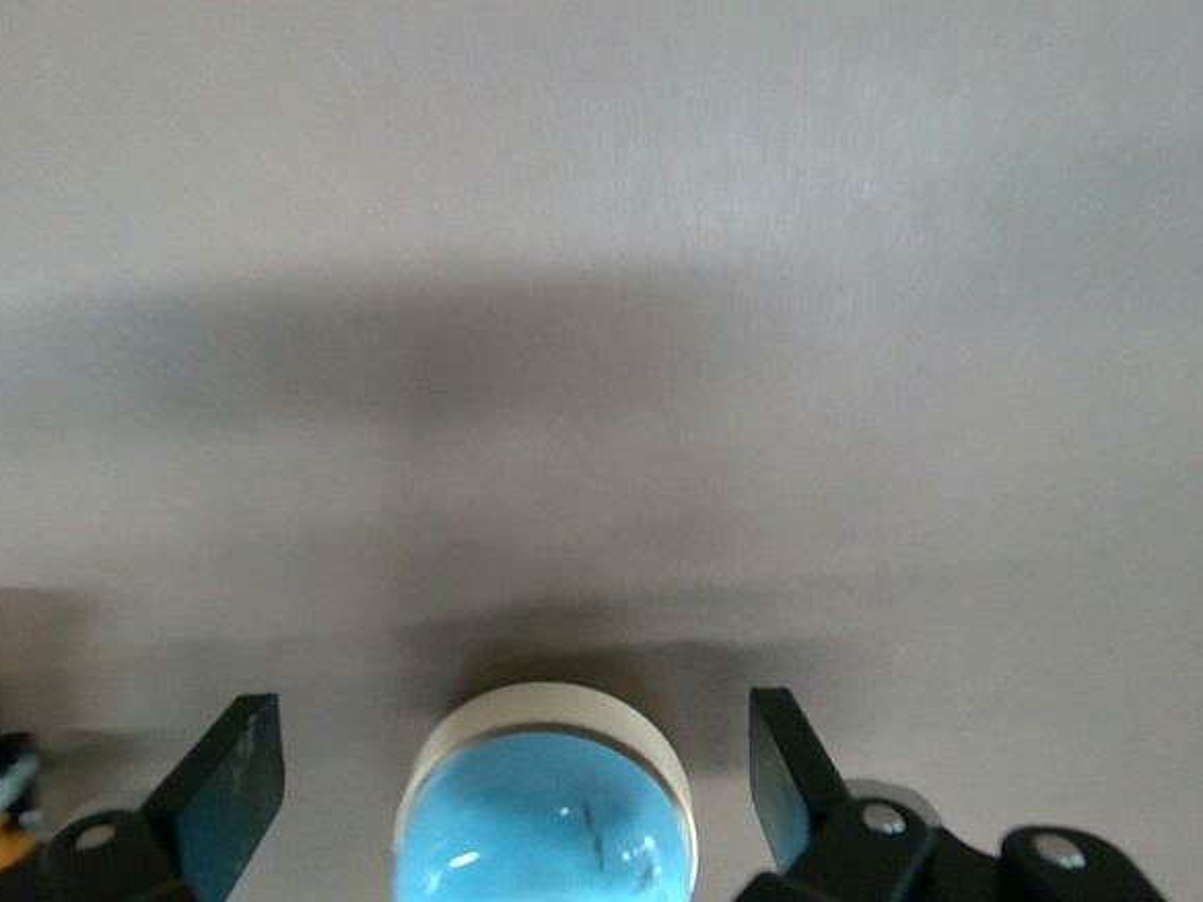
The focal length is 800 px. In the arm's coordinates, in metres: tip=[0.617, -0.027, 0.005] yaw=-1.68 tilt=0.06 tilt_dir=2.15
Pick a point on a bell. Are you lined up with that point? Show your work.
Bell: at (546, 822)
Spot straight below the gripper: (514, 705)
Offset right in the picture ≈ 0.007 m
Offset up in the picture ≈ -0.013 m
Picture right, in the arm's axes = (cos(yaw), sin(yaw)) = (cos(-1.68), sin(-1.68)) = (-0.109, -0.994)
Picture up, in the arm's axes = (-sin(yaw), cos(yaw)) = (0.994, -0.109)
Move = offset right * picture right + offset up * picture up = 0.007 * (-0.109, -0.994) + (-0.013) * (0.994, -0.109) = (-0.014, -0.006) m
Goal = tip + move = (0.617, -0.027) + (-0.014, -0.006) = (0.603, -0.033) m
Distance to move = sqrt((-0.014)^2 + (-0.006)^2) = 0.015 m
Lined up (within 0.02 m)? 0.015 < 0.02, so yes
